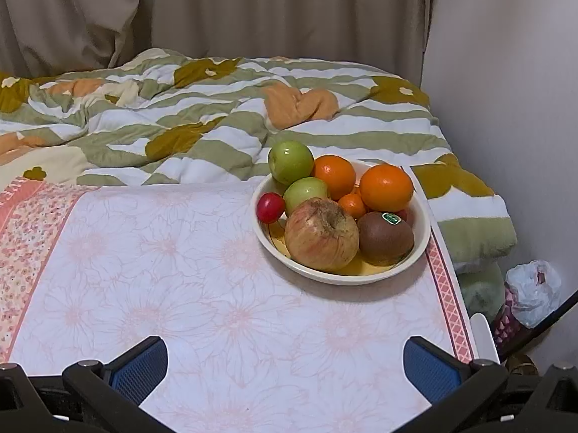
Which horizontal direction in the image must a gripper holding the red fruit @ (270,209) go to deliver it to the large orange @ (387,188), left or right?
Right.
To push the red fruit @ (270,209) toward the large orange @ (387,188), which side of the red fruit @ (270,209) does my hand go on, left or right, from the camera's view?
Left.
